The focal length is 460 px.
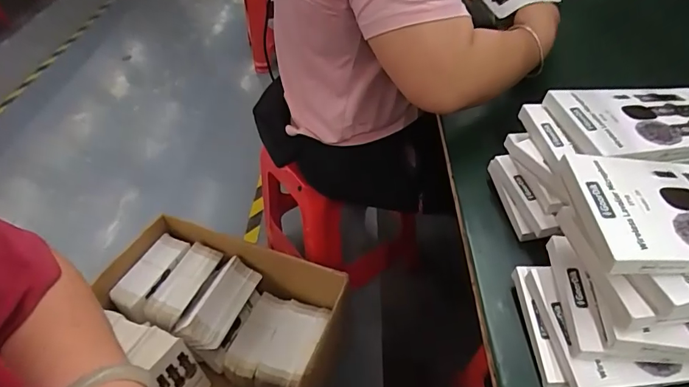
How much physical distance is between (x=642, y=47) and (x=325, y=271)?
90.0 centimetres

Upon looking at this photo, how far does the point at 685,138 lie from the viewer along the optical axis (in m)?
0.408

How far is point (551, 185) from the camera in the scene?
0.437 meters

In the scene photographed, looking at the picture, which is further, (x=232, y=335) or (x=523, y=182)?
(x=232, y=335)

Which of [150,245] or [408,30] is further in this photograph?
[150,245]

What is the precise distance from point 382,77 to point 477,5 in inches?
11.75

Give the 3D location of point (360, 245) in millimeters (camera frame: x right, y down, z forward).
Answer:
(47, 158, 1431)

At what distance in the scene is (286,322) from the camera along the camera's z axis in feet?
3.684

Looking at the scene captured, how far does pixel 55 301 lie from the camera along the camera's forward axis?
33.7 cm

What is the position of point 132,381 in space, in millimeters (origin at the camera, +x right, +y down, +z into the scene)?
(-134, 119, 295)

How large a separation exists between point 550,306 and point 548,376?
0.055m

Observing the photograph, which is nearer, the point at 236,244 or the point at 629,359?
the point at 629,359

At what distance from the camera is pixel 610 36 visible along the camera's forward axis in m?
1.032

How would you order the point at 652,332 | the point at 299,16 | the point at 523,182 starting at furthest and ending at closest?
the point at 299,16, the point at 523,182, the point at 652,332

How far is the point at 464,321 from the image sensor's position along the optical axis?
1.414 metres

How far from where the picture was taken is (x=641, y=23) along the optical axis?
1.002m

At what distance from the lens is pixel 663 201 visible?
320mm

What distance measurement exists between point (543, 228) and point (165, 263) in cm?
97.3

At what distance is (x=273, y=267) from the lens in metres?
1.134

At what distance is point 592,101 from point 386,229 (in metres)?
0.965

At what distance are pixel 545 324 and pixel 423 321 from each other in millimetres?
1096

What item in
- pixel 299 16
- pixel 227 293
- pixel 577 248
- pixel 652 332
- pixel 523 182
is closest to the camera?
pixel 652 332

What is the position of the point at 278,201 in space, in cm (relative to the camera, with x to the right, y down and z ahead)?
(-20.0, 2.2, 138.2)
